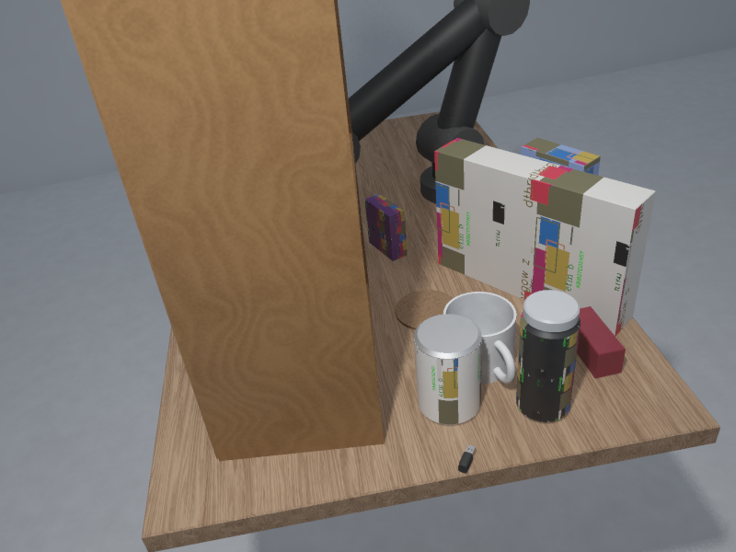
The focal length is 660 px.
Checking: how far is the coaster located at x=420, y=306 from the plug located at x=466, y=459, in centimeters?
distance from the coaster located at x=420, y=306 to the plug located at x=466, y=459 is roughly 28.0 cm
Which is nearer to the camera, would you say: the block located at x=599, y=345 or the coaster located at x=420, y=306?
In the depth comparison of the block located at x=599, y=345 and the coaster located at x=420, y=306, the closer one is the block.
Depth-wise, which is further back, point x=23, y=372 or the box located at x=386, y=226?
Between the box located at x=386, y=226 and point x=23, y=372, the one that lies farther from the camera is point x=23, y=372.
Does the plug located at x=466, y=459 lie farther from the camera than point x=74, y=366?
No.
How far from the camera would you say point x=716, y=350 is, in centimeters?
From where the picture was taken, point x=716, y=350 is about 208.2 cm away.
